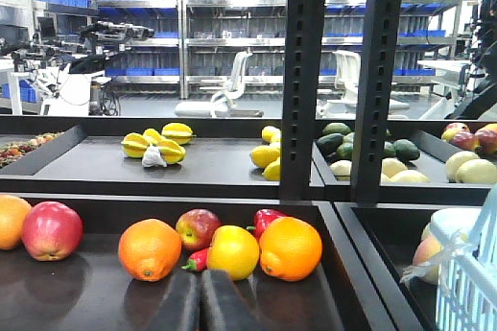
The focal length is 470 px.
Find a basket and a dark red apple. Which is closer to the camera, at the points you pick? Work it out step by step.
Basket: pixel (477, 279), depth ≈ 43.5 cm
Dark red apple: pixel (490, 140), depth ≈ 137.6 cm
Compare the depths: 43.5 < 137.6
Answer: basket
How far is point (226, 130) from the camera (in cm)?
166.9
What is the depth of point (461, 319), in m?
0.50
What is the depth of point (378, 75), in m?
0.79
